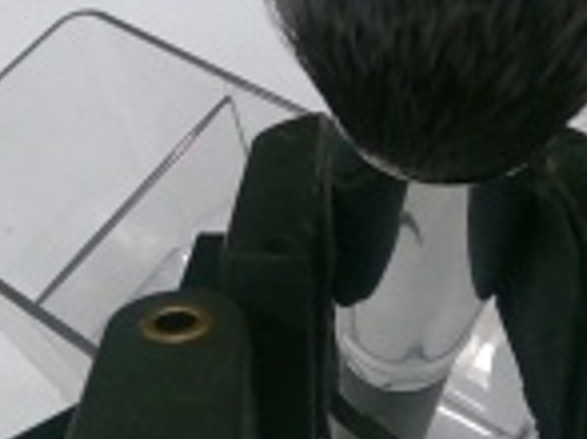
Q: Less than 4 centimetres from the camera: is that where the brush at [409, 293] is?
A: no
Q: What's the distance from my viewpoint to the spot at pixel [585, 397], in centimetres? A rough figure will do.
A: 8 centimetres
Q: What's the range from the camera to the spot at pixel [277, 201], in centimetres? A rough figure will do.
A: 9 centimetres
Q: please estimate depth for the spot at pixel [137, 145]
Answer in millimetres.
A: 217 millimetres
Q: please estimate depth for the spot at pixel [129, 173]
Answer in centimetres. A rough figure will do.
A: 22 centimetres
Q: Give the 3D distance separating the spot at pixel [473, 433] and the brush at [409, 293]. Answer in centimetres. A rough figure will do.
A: 15 centimetres
